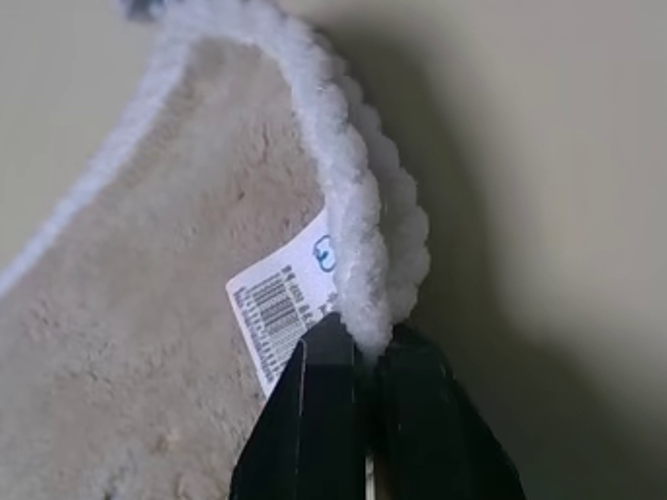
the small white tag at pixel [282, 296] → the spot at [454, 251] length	33 millimeters
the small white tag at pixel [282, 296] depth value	142 millimeters
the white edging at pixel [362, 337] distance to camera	113 millimeters
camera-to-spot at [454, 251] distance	129 millimeters
